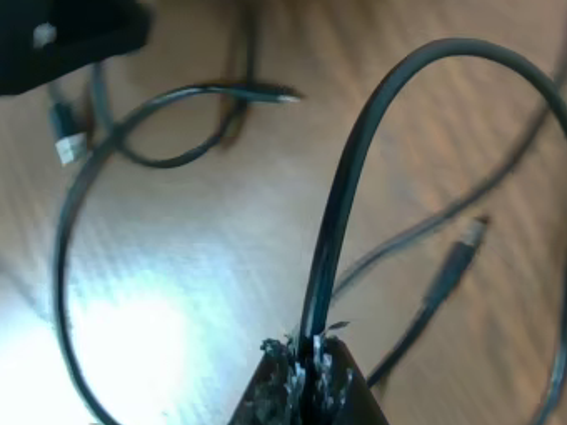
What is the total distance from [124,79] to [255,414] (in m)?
0.247

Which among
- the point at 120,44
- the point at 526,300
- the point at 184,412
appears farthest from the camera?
the point at 184,412

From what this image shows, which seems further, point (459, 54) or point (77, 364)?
point (77, 364)

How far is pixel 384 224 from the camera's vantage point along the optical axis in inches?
10.39

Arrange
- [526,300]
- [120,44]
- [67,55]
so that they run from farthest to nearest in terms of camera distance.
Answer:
[526,300]
[120,44]
[67,55]

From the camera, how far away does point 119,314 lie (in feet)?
0.930

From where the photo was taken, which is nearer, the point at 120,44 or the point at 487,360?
the point at 120,44

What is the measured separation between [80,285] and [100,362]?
0.135 ft

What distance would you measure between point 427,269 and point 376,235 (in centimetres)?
2.9

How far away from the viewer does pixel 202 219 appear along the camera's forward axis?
27.8 centimetres

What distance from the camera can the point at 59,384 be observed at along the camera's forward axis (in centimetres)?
28.7

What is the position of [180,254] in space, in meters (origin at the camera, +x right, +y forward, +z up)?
(-0.052, 0.279, -0.021)

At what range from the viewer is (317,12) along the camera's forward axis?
10.70 inches

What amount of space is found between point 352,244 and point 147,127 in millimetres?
122

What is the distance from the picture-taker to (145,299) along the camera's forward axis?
281mm

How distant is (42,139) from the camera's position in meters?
0.293

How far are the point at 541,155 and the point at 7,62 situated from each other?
0.225m

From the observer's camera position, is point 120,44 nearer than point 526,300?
Yes

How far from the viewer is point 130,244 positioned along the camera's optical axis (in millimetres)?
283

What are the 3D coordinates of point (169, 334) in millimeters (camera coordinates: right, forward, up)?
(-58, 279, -62)

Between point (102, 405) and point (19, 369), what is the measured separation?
0.050 m

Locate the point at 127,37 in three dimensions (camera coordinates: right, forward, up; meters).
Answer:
(-0.059, 0.204, 0.066)

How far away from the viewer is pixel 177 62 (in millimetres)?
282
